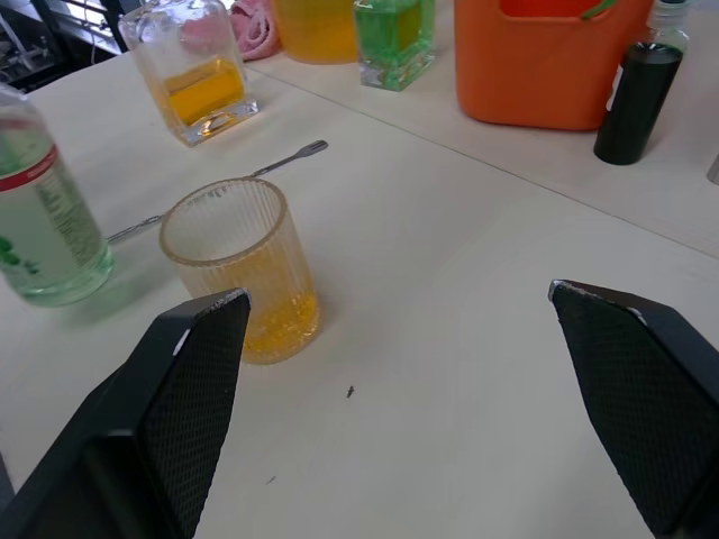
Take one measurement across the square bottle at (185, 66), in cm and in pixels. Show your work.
Real span ≈ 9.8 cm
Edges: (146, 84), (236, 44)
Span in pixels = sqrt((236 - 146)^2 + (84 - 44)^2) = 98 px
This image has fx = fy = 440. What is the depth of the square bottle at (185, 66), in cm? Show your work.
Depth = focal length * real span / span in pixels = 440 * 9.8 / 98 = 44.0 cm
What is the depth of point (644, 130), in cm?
33.8
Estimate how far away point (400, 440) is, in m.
0.23
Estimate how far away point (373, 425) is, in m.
0.24
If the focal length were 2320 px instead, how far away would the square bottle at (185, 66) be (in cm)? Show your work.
Depth = focal length * real span / span in pixels = 2320 * 9.8 / 98 = 232.0 cm
